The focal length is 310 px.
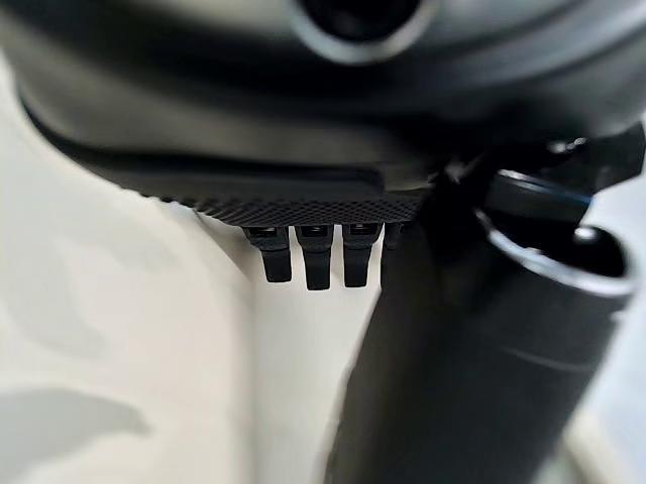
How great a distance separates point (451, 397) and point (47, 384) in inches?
12.19

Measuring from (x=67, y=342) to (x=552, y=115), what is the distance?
1.153ft

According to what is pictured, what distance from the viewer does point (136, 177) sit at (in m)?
0.062

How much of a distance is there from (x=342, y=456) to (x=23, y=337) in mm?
275

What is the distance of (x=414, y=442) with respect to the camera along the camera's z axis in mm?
73

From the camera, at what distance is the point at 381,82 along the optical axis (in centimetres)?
4.6

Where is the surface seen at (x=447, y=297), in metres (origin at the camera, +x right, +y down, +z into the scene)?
(0.022, 0.009, 0.061)

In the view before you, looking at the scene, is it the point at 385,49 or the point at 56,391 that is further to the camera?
the point at 56,391

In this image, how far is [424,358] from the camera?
0.220 feet

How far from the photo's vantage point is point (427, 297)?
0.065 m

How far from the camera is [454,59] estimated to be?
44 millimetres

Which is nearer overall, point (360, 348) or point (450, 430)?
point (450, 430)

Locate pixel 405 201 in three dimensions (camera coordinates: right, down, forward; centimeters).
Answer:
(1.6, -1.3, 7.3)

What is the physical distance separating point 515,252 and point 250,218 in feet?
0.215

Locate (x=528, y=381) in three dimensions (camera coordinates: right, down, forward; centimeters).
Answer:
(3.6, 2.4, 5.8)

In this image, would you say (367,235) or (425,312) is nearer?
(425,312)

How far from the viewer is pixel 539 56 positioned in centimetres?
4.3

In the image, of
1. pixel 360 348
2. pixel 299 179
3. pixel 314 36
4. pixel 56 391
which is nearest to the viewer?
pixel 314 36

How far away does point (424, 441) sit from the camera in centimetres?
7.1

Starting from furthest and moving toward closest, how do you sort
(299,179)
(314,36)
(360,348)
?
1. (360,348)
2. (299,179)
3. (314,36)

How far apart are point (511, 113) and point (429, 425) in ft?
0.212

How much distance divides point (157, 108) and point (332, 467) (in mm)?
114

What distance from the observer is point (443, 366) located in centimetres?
6.4
